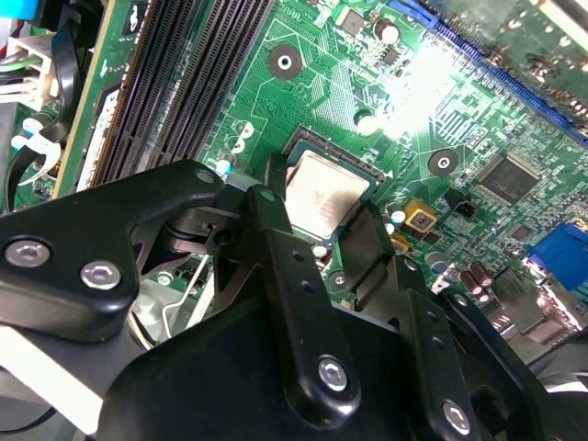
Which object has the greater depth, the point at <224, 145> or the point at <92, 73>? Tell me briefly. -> Probably the point at <224, 145>.
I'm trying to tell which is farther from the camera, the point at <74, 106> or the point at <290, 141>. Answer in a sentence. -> It's the point at <290, 141>.
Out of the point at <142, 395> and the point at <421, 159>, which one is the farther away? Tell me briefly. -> The point at <421, 159>, I'd say.
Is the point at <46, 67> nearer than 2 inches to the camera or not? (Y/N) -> N
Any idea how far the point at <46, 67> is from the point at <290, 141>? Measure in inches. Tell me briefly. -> Looks like 3.3 inches.
